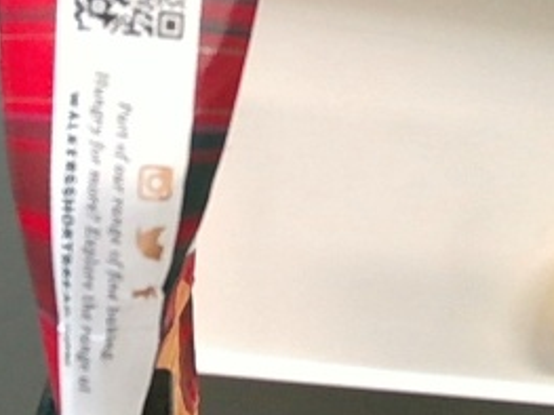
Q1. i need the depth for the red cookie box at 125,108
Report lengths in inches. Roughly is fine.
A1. roughly 4 in

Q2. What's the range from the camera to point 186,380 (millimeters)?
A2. roughly 174 mm

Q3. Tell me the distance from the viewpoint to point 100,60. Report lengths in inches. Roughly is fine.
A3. roughly 4 in

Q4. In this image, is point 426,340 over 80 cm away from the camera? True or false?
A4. false

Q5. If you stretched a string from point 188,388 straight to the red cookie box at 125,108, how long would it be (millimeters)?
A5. roughly 95 mm

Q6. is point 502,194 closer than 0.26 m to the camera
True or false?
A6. false

